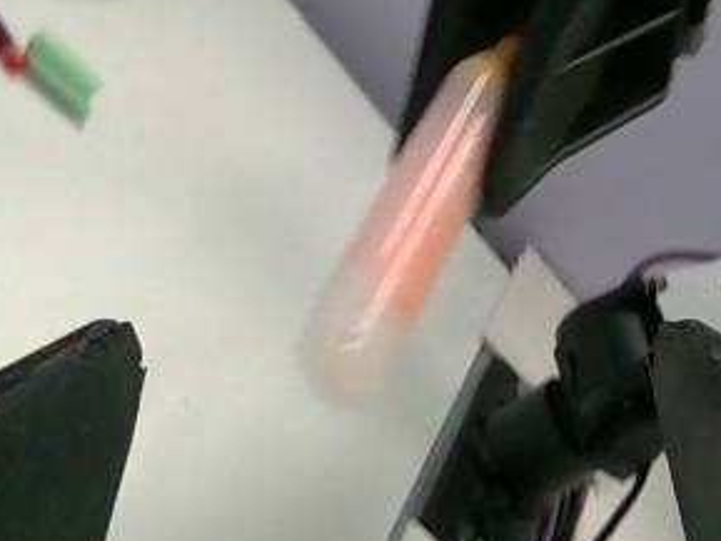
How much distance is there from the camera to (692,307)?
50.9 cm

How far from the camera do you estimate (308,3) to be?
0.841 metres

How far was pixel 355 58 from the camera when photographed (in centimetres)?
84.5

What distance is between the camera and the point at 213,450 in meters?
0.437

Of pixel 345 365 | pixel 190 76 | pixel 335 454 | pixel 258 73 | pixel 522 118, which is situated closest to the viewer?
pixel 345 365

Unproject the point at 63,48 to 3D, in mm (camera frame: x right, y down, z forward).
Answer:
(-146, -110, 488)

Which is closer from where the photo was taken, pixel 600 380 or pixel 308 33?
pixel 600 380

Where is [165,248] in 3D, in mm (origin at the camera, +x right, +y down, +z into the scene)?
(-96, -12, 493)

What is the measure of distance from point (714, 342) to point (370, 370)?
67 millimetres

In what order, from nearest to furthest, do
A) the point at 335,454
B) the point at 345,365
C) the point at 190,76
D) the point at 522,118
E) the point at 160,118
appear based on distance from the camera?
1. the point at 345,365
2. the point at 522,118
3. the point at 335,454
4. the point at 160,118
5. the point at 190,76

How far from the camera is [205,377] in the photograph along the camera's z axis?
0.461m

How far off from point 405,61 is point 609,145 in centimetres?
18.8

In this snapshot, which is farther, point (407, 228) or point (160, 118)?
point (160, 118)

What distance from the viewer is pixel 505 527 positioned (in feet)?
1.852

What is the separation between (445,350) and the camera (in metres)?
0.648

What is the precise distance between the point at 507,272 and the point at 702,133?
19.5 centimetres

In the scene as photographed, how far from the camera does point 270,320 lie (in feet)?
1.716

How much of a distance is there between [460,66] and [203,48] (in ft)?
1.472

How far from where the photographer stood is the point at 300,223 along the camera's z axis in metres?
0.603

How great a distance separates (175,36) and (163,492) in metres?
0.321

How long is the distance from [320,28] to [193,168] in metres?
0.338

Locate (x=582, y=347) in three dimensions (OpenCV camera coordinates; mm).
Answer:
(122, 42, 531)

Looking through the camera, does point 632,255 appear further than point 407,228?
Yes
